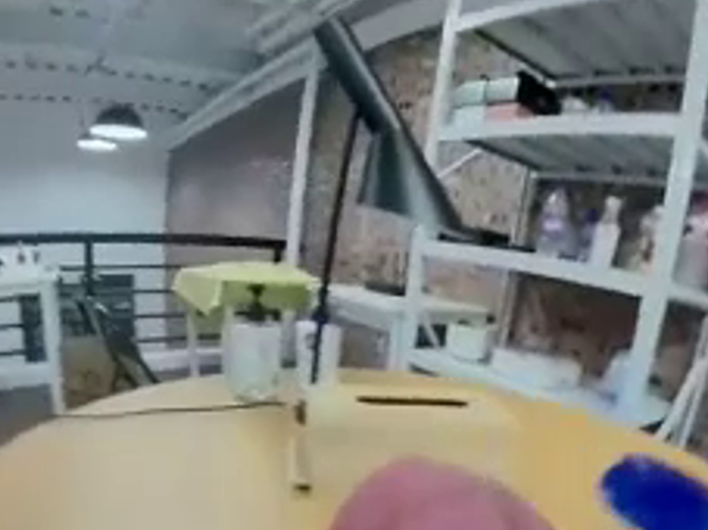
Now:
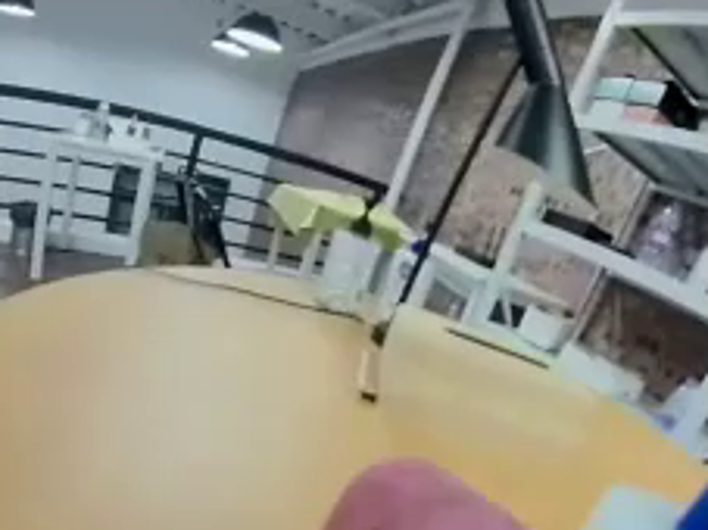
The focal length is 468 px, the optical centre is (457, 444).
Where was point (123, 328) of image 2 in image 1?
[56, 490]
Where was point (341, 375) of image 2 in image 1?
[272, 470]
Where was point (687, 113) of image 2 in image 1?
[547, 97]
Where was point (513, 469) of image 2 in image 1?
hidden
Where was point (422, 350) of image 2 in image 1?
[341, 429]
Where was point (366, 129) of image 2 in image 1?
[250, 189]
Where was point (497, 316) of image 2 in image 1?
[422, 341]
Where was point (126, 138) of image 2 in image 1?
[18, 267]
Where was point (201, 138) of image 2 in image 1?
[91, 245]
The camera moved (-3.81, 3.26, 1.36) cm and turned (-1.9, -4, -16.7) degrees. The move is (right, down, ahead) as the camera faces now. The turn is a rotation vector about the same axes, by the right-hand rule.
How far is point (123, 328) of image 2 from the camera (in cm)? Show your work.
Match in image 1: (56, 490)
Lens distortion: too large to triangulate
Depth ≈ 38.3 cm
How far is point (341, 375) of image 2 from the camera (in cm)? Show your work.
Match in image 1: (272, 470)
Lens distortion: too large to triangulate
Depth ≈ 47.9 cm
